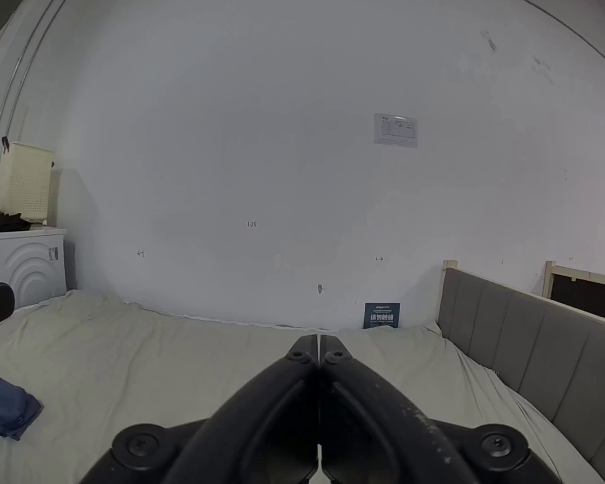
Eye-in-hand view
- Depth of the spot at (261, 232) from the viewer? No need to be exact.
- about 118 cm
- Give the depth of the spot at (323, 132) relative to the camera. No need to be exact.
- about 114 cm
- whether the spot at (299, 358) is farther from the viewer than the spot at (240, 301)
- no
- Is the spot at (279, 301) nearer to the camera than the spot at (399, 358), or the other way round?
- the spot at (399, 358)
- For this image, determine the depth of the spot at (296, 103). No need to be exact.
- about 113 cm
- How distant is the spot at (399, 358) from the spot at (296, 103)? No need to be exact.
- about 120 cm
